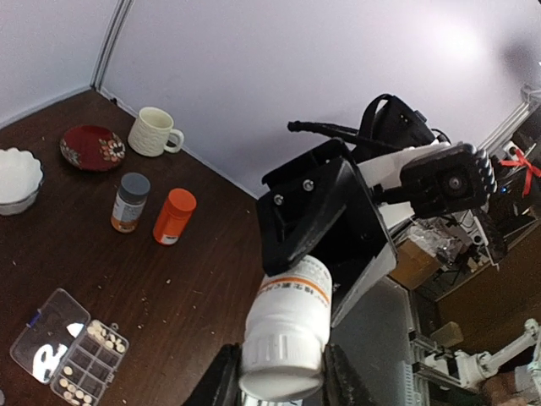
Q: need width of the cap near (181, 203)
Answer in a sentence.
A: That'd be about 1.9 in.
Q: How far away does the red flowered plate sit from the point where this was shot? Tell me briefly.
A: 21.0 in.
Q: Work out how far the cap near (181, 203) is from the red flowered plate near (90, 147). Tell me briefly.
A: ~11.7 in
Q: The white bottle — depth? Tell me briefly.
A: Roughly 3.5 in.
